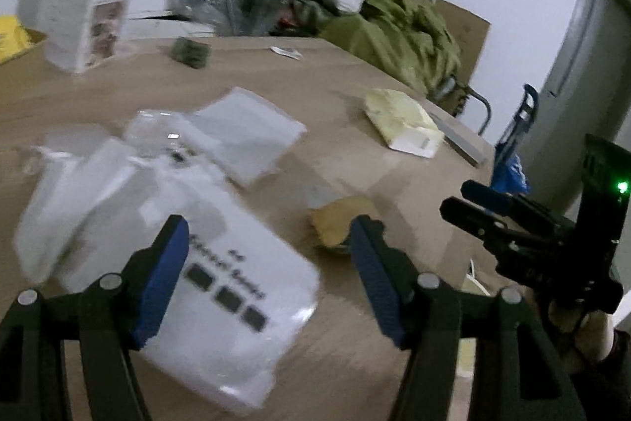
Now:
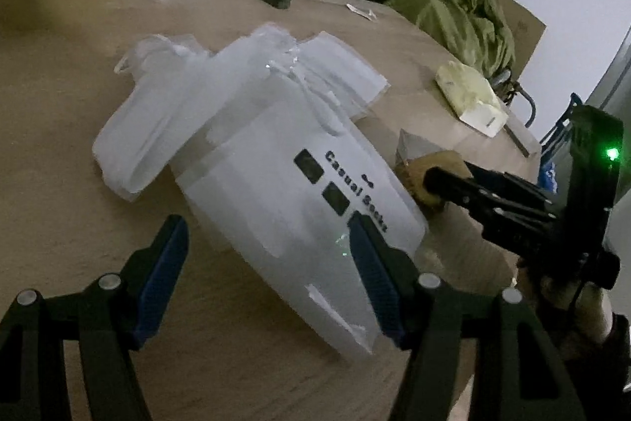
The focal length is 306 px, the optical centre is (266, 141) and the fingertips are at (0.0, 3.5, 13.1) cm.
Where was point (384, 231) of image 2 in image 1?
[258, 301]
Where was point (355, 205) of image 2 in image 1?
[221, 280]
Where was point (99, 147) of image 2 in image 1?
[17, 240]
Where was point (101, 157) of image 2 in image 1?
[19, 250]
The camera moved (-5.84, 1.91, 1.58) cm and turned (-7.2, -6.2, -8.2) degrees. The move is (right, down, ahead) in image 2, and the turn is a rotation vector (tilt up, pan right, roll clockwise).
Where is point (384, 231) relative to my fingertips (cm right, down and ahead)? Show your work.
Same point in image 1: (258, 301)
Lens distortion: too large to triangulate
Depth by eye ~ 14.5 cm
Right of the camera ~ 6.1 cm
Down from the camera ~ 4.7 cm
From the fingertips = (right, down, depth) - fingertips = (6.1, 4.7, 14.5) - (0.0, 3.5, 13.1) = (6.1, 1.2, 1.4) cm
Between the fingers? no
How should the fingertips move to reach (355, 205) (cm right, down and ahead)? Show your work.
Same point in image 1: (221, 280)
Lens distortion: too large to triangulate
Depth by eye ~ 14.1 cm
Right of the camera ~ 4.3 cm
Down from the camera ~ 3.1 cm
From the fingertips = (right, down, depth) - fingertips = (4.3, 3.1, 14.1) - (0.0, 3.5, 13.1) = (4.3, -0.4, 1.0) cm
Between the fingers? maybe
